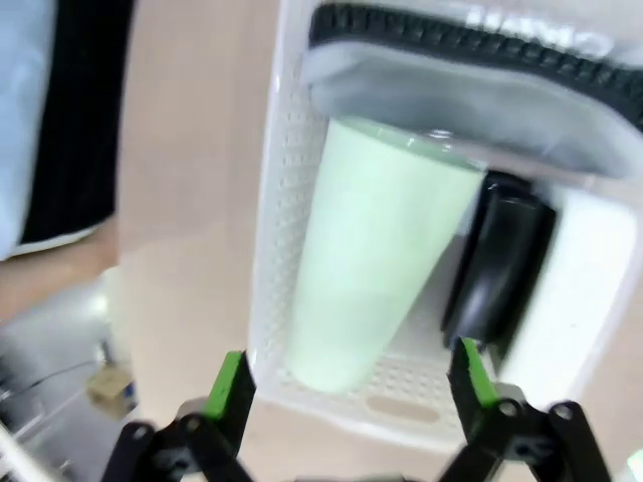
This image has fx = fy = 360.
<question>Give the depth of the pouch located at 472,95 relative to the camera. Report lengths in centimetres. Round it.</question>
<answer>Roughly 15 cm.</answer>
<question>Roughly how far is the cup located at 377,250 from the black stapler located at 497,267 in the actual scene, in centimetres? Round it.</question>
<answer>Roughly 8 cm.</answer>
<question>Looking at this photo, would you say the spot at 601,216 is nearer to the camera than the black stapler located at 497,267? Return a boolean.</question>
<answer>True</answer>
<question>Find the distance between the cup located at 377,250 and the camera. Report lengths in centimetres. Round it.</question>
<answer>Roughly 18 cm.</answer>
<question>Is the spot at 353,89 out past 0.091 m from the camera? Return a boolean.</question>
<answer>True</answer>
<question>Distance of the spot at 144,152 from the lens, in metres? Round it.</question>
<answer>Roughly 0.30 m.</answer>
